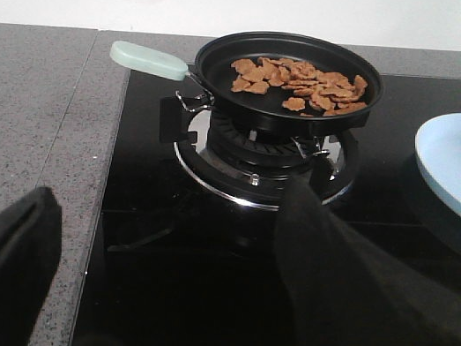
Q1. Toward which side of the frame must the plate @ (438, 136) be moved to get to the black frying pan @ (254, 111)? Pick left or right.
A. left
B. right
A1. A. left

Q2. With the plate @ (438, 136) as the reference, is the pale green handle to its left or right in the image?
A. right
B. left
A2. B. left

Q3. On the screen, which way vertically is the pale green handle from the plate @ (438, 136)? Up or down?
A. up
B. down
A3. A. up

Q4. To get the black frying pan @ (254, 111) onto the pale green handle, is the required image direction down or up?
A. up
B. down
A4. A. up

